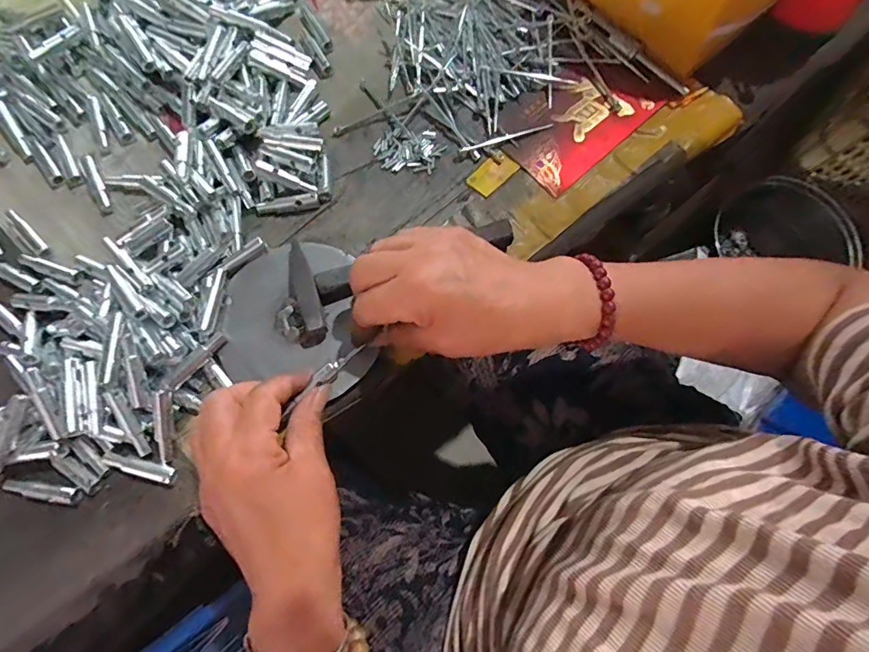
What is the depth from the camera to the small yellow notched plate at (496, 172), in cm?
40.1
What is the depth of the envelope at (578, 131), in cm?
42.1
